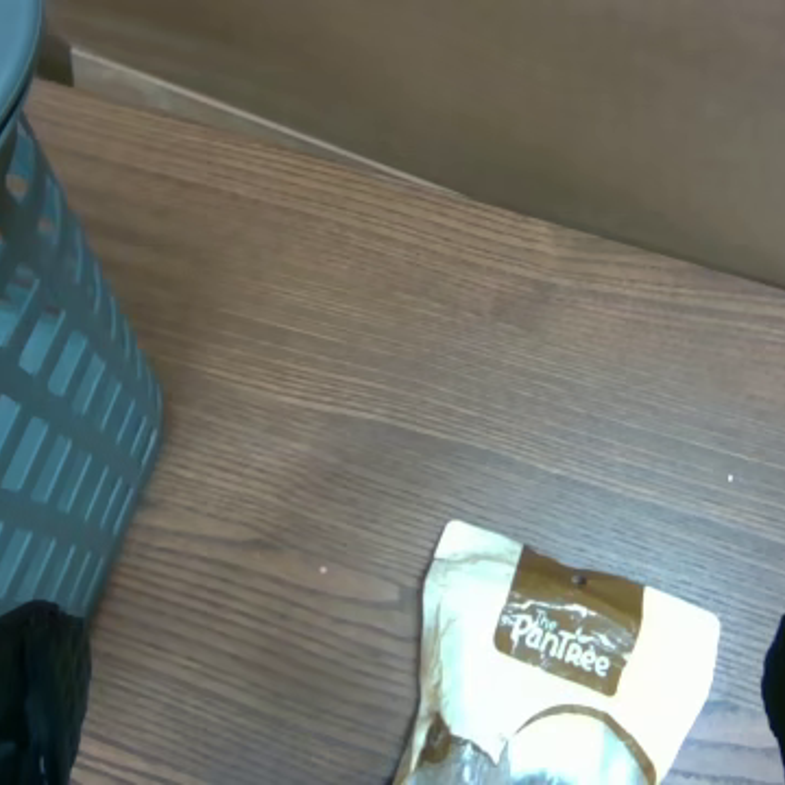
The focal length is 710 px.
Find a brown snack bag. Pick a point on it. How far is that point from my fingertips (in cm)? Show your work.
Where the fingertips would meet: at (412, 645), depth ≈ 9.5 cm
Brown snack bag: at (570, 655), depth ≈ 35.7 cm
Forward = object depth − fingertip depth = 35.7 − 9.5 = 26.2 cm
Right of the fingertips ≈ 7.7 cm
Down from the fingertips ≈ 9.8 cm
Total distance = √(forward² + right² + down²) = √(26.2² + 7.7² + 9.8²) = 29.0 cm
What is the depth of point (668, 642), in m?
0.37
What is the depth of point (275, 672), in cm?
37.3
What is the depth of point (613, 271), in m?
0.46
